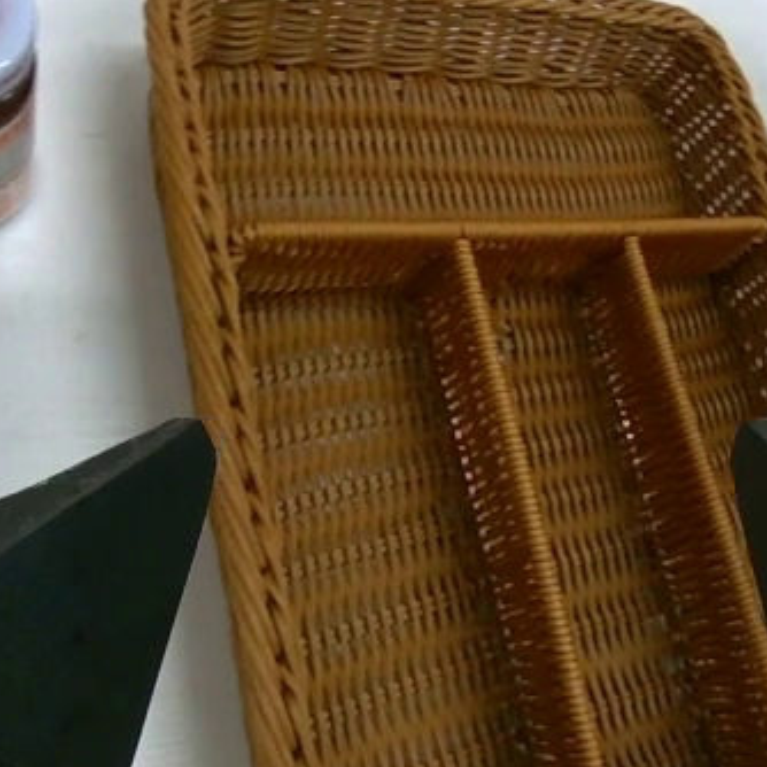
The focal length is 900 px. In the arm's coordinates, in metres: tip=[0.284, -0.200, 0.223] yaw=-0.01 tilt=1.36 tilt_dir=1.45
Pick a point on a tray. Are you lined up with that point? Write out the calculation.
Tray: at (425, 625)
Where the gripper would land, going straight down: (255, 590)
Gap right in the picture ≈ 0.077 m
Gap up in the picture ≈ 0.002 m
Picture right, in the arm's axes = (cos(yaw), sin(yaw)) = (cos(-0.01), sin(-0.01)) = (1.000, -0.010)
Picture up, in the arm's axes = (-sin(yaw), cos(yaw)) = (0.010, 1.000)
Move = gap right × picture right + gap up × picture up = 0.077 × (1.000, -0.010) + 0.002 × (0.010, 1.000) = (0.077, 0.001) m
New position = tip + move = (0.284, -0.200) + (0.077, 0.001) = (0.361, -0.199) m
Distance to move = √(0.077² + 0.001²) = 0.077 m
Lined up (within 0.02 m)? 0.077 ≥ 0.02, so no
